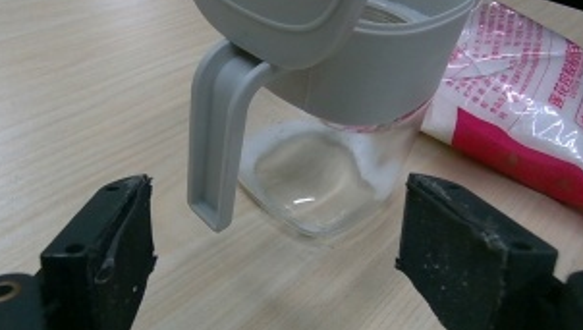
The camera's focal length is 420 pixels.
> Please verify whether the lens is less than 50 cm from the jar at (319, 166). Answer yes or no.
Yes
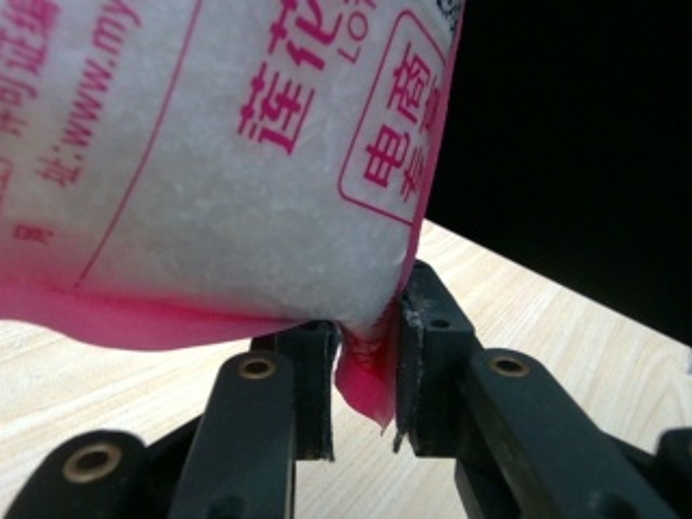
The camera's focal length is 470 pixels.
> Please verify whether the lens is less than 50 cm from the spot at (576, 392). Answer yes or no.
Yes
